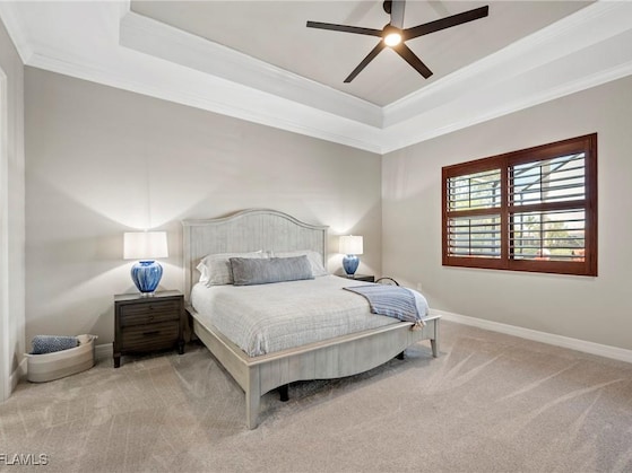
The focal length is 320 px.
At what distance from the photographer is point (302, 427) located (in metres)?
1.98

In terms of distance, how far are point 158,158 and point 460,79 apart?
11.7 ft

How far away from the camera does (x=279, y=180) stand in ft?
14.8

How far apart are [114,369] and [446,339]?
3.31 metres

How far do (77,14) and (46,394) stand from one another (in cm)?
288

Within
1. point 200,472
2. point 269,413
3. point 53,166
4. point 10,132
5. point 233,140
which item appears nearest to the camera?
point 200,472

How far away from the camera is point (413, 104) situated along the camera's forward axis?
171 inches

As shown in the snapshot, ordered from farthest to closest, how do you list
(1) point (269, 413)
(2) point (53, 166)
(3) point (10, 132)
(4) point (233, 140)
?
(4) point (233, 140)
(2) point (53, 166)
(3) point (10, 132)
(1) point (269, 413)

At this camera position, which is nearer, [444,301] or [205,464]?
[205,464]

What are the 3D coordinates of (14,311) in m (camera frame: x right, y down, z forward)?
(-2.36, 0.58, 2.68)

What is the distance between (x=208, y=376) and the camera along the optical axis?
2744mm

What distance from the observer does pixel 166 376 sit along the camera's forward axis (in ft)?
9.09

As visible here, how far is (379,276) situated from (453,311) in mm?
1412

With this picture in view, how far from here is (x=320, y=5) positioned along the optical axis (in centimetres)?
276

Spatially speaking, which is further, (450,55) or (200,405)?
(450,55)

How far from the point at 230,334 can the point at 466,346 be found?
247cm

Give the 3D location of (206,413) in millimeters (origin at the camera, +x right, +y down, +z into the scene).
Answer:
(-707, 1155, 2155)

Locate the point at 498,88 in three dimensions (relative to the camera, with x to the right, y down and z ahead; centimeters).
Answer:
(201, -163, 347)

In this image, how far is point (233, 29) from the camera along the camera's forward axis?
308 centimetres

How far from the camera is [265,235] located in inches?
169

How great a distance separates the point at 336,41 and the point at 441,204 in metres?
2.56

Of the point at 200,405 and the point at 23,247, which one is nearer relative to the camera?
the point at 200,405

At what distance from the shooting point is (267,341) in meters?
2.10
